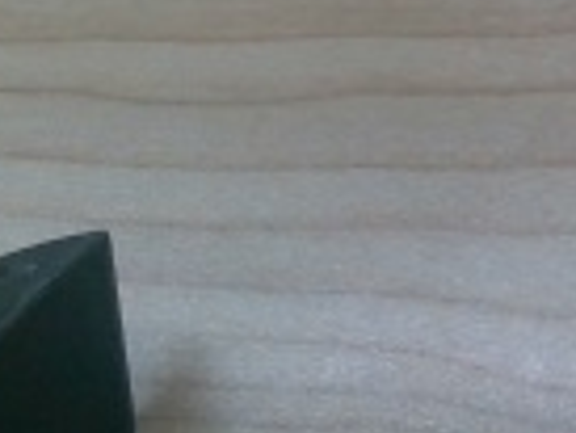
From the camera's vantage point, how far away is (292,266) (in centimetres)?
10.8

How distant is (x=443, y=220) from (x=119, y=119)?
0.142 feet

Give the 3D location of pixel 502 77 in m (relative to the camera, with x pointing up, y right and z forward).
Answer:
(0.018, 0.027, 0.114)

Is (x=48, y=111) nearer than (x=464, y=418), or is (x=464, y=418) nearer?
(x=464, y=418)

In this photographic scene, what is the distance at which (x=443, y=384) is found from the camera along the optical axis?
0.322 feet

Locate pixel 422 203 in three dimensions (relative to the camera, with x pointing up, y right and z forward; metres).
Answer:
(0.001, 0.016, 0.108)

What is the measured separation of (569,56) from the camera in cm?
11.3

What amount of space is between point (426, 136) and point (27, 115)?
51 mm

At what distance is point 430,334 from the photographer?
0.331 feet

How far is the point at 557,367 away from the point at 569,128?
0.100 feet

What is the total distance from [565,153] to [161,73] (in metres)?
0.053

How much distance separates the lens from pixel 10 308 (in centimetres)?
7.4

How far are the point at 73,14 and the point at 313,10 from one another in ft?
0.106

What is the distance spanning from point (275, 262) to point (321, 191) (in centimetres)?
1.0

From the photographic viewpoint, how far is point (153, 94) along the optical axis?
0.122m

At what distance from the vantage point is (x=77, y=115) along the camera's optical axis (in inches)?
4.85

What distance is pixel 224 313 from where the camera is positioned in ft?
0.351

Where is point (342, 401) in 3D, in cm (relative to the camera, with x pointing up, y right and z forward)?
(-2.0, 0.6, 10.0)

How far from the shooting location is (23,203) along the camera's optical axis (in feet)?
0.390
